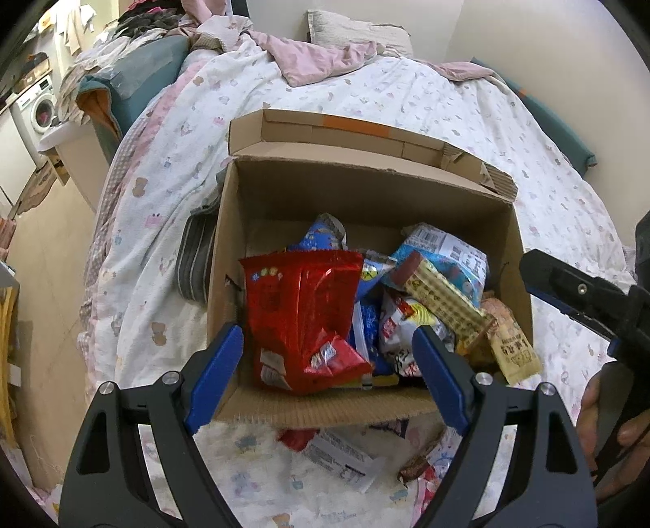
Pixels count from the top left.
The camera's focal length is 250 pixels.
Q: Would you say the spot at (134, 262) sits under 20 cm away from the camera? (Y/N)
A: N.
Q: Give me the direct distance from the spot at (134, 262) to the spot at (463, 196).
A: Roughly 37.4 cm.
Q: what depth is the spot at (463, 196) at
A: Roughly 21.2 cm.
